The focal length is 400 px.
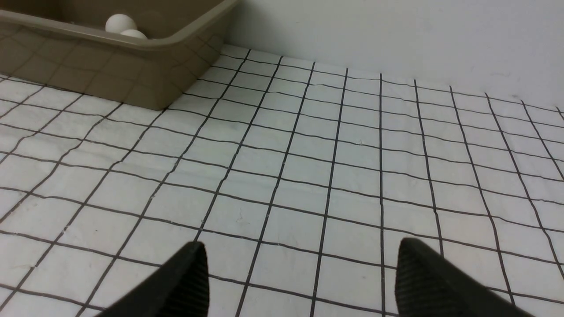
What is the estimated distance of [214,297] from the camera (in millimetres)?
269

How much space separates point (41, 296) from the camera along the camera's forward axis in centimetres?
25.8

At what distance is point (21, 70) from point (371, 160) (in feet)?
1.305

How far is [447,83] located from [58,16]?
1.846 ft

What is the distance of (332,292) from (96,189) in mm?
211

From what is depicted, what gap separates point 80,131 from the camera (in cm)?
39.3

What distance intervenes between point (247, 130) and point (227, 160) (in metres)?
0.055

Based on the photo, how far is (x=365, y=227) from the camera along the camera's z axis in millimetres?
333

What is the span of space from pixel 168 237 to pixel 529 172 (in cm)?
36.5

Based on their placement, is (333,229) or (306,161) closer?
(333,229)

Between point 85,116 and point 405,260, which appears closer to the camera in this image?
point 405,260

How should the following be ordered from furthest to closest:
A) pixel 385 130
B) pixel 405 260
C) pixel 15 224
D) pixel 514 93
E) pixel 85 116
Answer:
pixel 514 93 > pixel 385 130 > pixel 85 116 > pixel 15 224 > pixel 405 260

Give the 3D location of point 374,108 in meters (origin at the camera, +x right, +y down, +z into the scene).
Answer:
(0.103, -0.071, 0.493)

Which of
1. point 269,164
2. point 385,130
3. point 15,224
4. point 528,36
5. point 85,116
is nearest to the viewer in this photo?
point 15,224

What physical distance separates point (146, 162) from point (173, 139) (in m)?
0.043

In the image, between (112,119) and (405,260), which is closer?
(405,260)

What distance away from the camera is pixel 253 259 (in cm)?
29.6

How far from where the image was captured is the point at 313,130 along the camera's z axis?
0.441m

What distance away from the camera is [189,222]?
12.54 inches

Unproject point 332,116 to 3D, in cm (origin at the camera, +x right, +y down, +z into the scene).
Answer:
(4.9, -5.9, 46.9)

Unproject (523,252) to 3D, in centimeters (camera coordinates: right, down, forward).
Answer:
(19.1, 7.2, 33.0)

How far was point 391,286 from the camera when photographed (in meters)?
0.290

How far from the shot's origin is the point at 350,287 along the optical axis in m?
0.286
